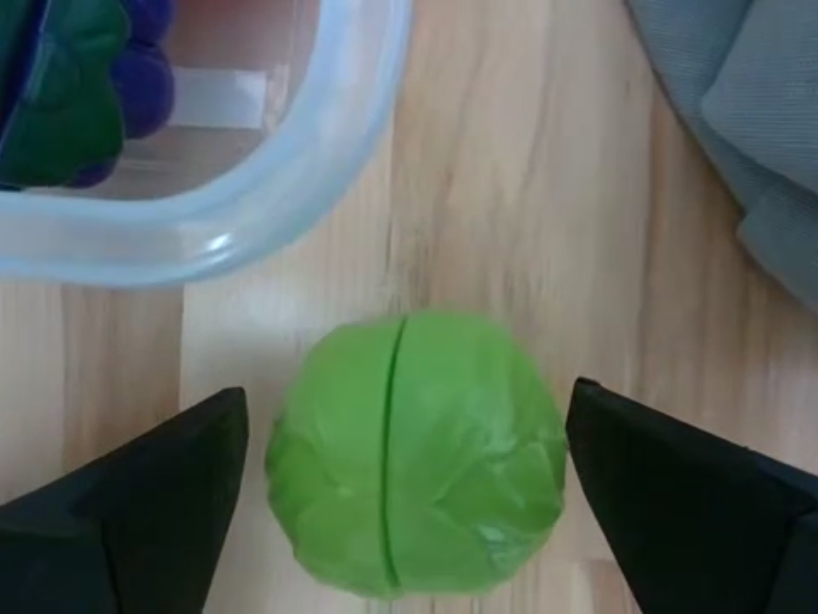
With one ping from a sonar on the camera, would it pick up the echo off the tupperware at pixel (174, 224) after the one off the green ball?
no

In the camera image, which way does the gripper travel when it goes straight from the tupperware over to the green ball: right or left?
right

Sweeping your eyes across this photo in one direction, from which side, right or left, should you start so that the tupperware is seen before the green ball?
left

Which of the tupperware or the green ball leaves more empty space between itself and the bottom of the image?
the tupperware

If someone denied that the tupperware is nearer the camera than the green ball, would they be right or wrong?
wrong

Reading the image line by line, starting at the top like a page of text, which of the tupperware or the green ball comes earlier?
the tupperware

